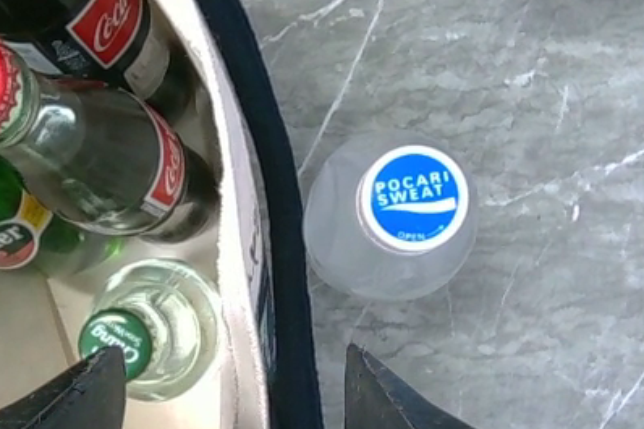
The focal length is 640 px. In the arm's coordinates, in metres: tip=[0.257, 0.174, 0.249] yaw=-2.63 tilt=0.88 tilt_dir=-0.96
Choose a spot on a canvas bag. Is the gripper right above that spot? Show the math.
Canvas bag: at (228, 248)
Where the gripper would land: (230, 363)
Error right in the image ≈ 0.001 m
Error up in the image ≈ 0.027 m
Image right, in the arm's axes = (cos(yaw), sin(yaw)) = (cos(-2.63), sin(-2.63)) = (-0.872, -0.490)
Image up, in the arm's axes = (-sin(yaw), cos(yaw)) = (0.490, -0.872)
Move = error right × image right + error up × image up = 0.001 × (-0.872, -0.490) + 0.027 × (0.490, -0.872) = (0.012, -0.024) m
Goal = tip + move = (0.257, 0.174) + (0.012, -0.024) = (0.269, 0.150) m
Distance to move = √(0.012² + (-0.024)²) = 0.027 m
Lined up (within 0.02 m)? 0.027 ≥ 0.02, so no
